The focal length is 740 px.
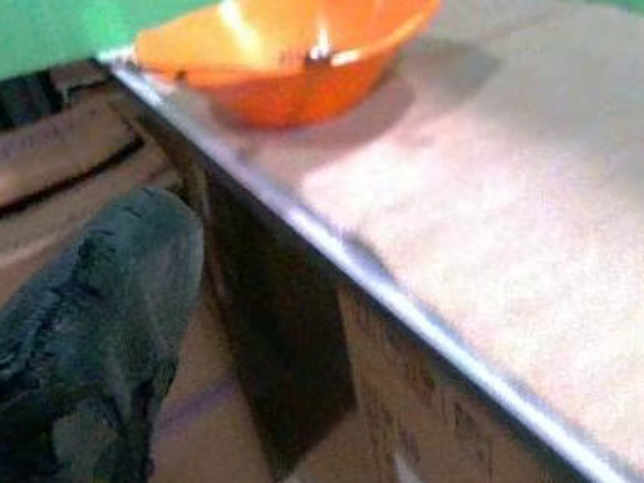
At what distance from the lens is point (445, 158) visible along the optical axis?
0.399 metres

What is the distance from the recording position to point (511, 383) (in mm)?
266

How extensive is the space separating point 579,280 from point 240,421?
655 mm

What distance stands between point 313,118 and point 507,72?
0.133 meters

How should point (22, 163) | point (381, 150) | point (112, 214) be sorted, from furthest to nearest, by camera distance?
point (22, 163), point (381, 150), point (112, 214)

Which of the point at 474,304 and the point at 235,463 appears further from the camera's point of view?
the point at 235,463

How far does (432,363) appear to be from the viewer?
0.966 ft

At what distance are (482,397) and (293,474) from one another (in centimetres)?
74.6

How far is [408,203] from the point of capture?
1.215 ft

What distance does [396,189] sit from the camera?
1.260ft

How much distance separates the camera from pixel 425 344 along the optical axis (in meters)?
0.295

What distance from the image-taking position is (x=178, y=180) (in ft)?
2.451

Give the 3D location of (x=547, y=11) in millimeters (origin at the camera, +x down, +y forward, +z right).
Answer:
(-177, 549, 175)

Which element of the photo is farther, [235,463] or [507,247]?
[235,463]

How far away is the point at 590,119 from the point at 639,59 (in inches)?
3.37

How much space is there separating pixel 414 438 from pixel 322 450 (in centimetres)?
34.4

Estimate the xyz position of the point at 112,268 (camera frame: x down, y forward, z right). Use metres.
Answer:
(0.003, 0.080, -0.021)

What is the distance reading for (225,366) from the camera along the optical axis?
856 mm

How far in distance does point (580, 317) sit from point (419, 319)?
0.063 m

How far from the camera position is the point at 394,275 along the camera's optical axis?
12.89 inches

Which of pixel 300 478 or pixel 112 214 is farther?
pixel 300 478

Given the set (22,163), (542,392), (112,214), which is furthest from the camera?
(22,163)

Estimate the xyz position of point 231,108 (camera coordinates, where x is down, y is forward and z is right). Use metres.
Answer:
(-0.080, 0.452, -0.054)
